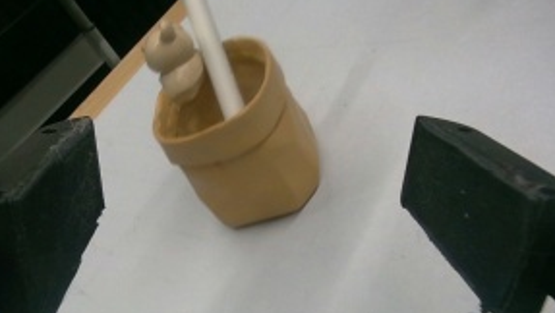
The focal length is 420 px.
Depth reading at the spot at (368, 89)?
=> Approximately 0.279 metres
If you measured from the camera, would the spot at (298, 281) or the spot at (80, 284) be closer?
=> The spot at (298, 281)
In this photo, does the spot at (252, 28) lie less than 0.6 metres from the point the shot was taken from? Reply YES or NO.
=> YES
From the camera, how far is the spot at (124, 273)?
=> Approximately 0.248 metres
